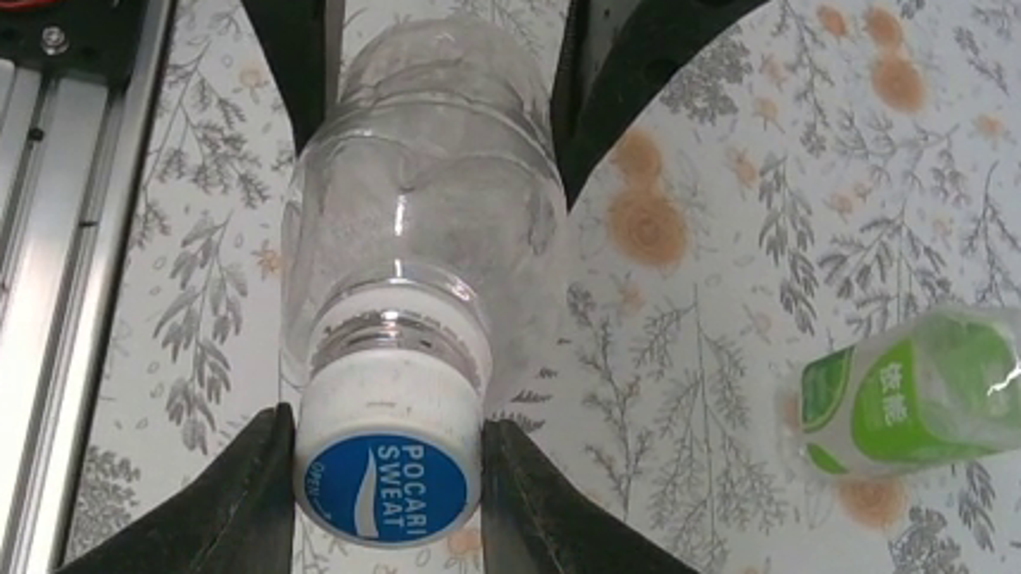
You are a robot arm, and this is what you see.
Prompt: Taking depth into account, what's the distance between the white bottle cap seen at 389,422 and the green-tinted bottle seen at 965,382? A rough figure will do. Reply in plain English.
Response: Between the white bottle cap seen at 389,422 and the green-tinted bottle seen at 965,382, the distance is 13 inches.

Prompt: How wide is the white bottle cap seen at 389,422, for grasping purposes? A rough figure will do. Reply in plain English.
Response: To fit around the white bottle cap seen at 389,422, the fingers should spread 1 inch.

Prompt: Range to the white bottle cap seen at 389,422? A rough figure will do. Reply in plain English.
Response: In camera coordinates, the white bottle cap seen at 389,422 has a depth of 5 inches.

